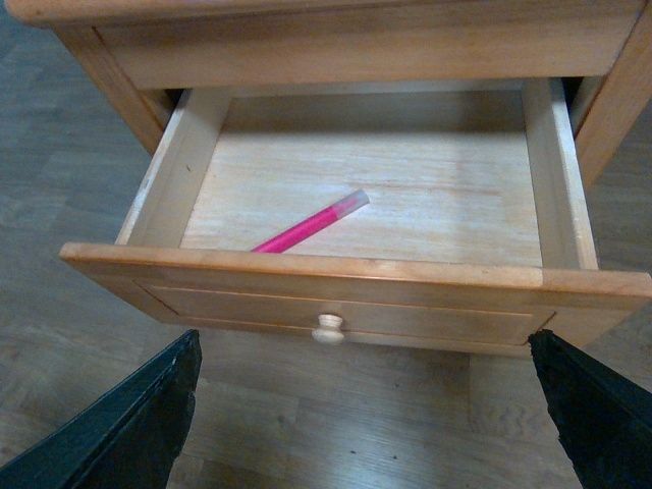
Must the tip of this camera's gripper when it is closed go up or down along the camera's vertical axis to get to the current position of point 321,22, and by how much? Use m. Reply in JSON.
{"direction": "up", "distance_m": 0.177}

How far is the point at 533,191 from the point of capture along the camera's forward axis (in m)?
0.368

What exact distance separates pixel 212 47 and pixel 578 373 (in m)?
0.315

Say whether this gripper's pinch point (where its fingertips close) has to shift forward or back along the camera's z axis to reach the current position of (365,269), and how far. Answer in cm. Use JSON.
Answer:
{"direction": "forward", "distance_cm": 13.8}

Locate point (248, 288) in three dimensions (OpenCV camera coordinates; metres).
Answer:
(-0.054, 0.027, 0.278)

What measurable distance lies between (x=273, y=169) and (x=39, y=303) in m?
0.622

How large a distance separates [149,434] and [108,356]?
715 mm

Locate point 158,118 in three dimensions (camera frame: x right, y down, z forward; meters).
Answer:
(-0.160, -0.125, 0.384)

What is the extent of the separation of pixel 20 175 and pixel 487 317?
1.087 metres

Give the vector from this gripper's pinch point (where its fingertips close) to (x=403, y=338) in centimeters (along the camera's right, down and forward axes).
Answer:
(5.4, 4.9, 22.6)

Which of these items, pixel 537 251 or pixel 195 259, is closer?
pixel 195 259

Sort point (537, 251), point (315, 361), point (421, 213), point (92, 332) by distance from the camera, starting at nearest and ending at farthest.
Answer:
point (537, 251) < point (421, 213) < point (315, 361) < point (92, 332)

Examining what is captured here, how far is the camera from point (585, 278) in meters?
0.217

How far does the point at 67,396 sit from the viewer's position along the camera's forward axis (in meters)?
0.664

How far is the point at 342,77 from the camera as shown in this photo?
0.313 metres

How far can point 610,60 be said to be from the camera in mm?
270

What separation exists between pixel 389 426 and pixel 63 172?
89.0 cm

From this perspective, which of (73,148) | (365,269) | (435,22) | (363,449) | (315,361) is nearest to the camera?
(365,269)

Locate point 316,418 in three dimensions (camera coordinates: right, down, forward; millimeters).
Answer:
(-15, 244, 585)

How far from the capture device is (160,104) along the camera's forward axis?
376 millimetres

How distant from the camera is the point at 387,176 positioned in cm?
40.0

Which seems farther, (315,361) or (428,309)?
(315,361)

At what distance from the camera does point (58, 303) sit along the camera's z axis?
75.6cm

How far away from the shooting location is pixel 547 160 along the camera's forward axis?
1.088ft

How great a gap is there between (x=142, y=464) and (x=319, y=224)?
12.29 inches

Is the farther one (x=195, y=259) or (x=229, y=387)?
(x=229, y=387)

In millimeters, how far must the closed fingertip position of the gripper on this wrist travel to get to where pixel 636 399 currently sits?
56
